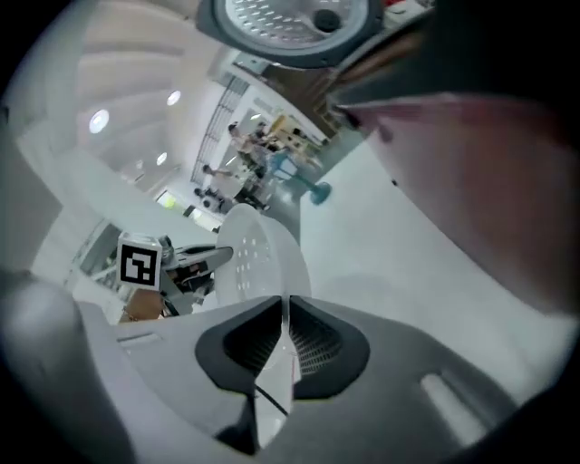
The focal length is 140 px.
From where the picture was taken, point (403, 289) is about 129 mm away.
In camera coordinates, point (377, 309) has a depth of 146 mm.
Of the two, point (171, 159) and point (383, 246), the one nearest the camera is point (383, 246).
